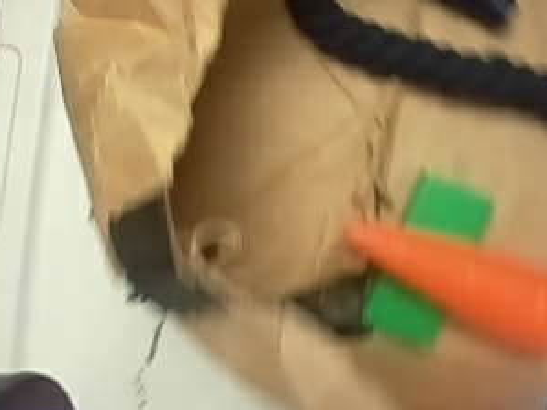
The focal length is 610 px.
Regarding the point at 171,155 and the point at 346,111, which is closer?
the point at 171,155

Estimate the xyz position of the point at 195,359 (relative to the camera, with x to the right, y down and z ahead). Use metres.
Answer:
(-0.032, 0.063, 0.250)

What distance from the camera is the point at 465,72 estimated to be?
222 millimetres

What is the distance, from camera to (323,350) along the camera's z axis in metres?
0.124

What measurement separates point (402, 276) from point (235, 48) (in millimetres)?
115

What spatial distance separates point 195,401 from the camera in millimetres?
249

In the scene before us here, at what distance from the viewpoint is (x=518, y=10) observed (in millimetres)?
239

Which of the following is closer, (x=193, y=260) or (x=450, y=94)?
(x=193, y=260)

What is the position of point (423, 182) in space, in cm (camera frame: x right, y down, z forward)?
(5.6, -0.8, 22.7)

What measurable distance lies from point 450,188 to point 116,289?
0.141 m

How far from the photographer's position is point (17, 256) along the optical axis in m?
0.256

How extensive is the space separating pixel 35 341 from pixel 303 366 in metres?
0.170

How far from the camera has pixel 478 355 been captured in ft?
0.752

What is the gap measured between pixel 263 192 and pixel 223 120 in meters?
0.033

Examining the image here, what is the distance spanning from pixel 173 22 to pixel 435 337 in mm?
149

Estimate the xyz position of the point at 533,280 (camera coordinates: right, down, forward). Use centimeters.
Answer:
(9.0, 2.6, 20.5)

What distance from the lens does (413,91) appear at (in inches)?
9.49

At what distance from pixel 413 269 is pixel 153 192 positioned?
0.105 meters

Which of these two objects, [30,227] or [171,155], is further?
[30,227]

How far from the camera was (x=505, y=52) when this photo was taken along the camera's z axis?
0.239m

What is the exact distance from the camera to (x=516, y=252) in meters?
0.235
